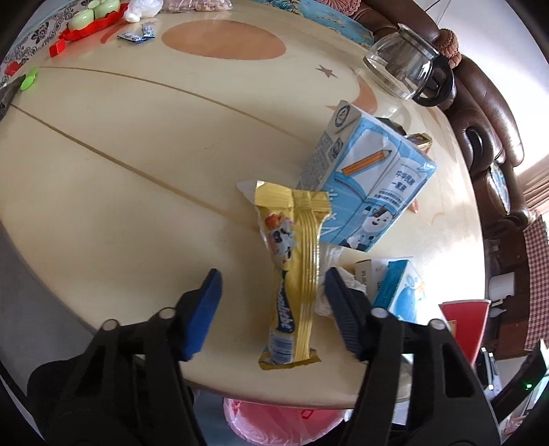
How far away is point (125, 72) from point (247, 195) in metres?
0.23

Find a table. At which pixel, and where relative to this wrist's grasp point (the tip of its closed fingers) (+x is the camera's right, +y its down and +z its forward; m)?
[120,206], offset (-0.109, -0.045, -0.011)

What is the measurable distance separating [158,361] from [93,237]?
4.36 inches

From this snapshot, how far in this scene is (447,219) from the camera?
24.5cm

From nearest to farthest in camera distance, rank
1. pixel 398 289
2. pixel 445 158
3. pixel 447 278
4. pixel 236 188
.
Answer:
1. pixel 398 289
2. pixel 236 188
3. pixel 447 278
4. pixel 445 158

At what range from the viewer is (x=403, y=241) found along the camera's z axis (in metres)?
0.19

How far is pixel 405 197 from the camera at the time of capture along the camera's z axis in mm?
111

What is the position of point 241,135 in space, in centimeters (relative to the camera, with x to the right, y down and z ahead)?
(-2.8, -7.3, 17.0)

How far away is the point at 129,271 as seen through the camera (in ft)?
0.36

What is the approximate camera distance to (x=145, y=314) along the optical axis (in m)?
0.10

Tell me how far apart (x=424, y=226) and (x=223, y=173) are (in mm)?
234

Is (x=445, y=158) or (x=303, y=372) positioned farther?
(x=445, y=158)

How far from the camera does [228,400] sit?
10.3 cm

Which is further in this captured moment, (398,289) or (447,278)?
(447,278)

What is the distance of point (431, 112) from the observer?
16.36 inches

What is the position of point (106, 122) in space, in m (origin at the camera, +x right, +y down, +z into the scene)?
(-0.157, -0.092, 0.133)

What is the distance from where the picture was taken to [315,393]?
0.12m

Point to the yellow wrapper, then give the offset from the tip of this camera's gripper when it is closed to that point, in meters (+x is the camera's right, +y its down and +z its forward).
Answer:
(292, 274), offset (0.008, -0.011, -0.039)

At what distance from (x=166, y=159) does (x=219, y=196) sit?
2.10 inches
